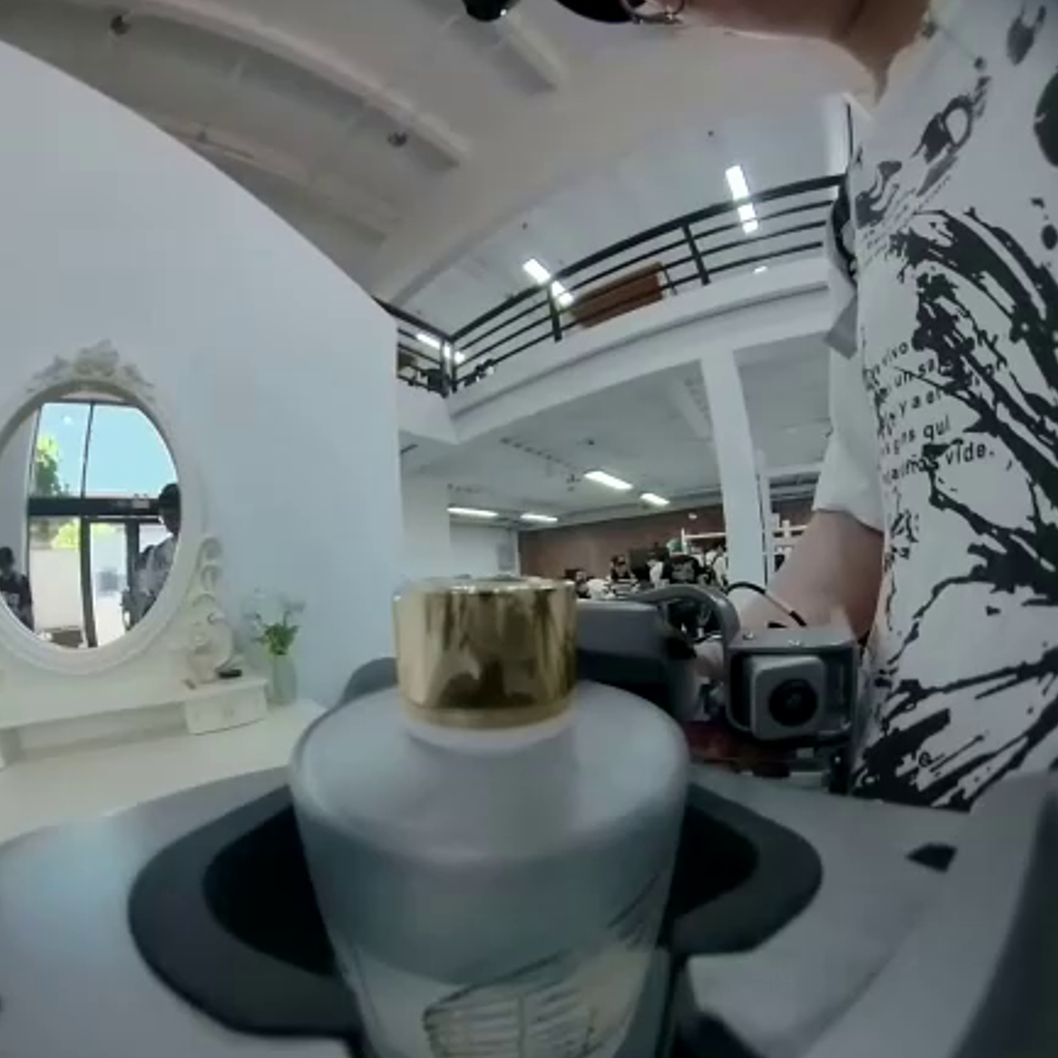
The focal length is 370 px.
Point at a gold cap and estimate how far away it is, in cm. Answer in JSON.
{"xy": [485, 648], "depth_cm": 7.8}
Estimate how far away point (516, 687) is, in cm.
7.9
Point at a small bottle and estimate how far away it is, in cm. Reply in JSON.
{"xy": [492, 814], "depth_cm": 6.7}
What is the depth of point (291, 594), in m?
0.91
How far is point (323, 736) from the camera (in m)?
0.09
